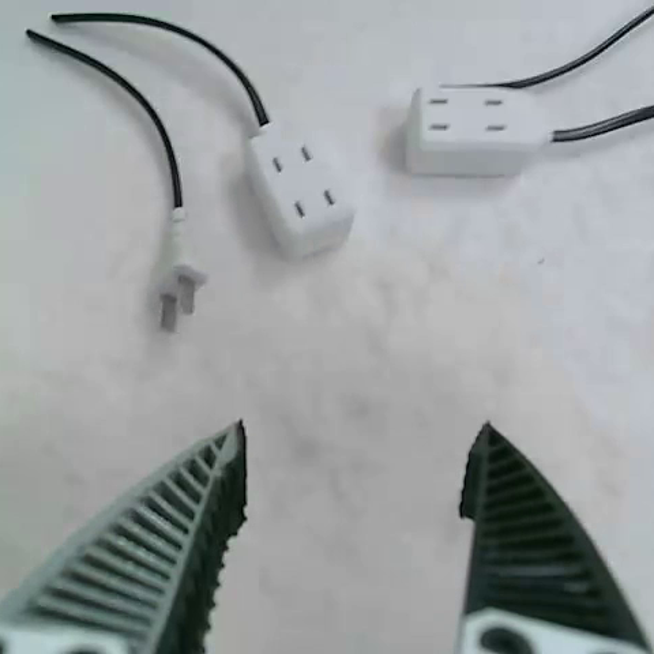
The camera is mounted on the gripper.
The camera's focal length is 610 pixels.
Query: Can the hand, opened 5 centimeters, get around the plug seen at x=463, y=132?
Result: Yep.
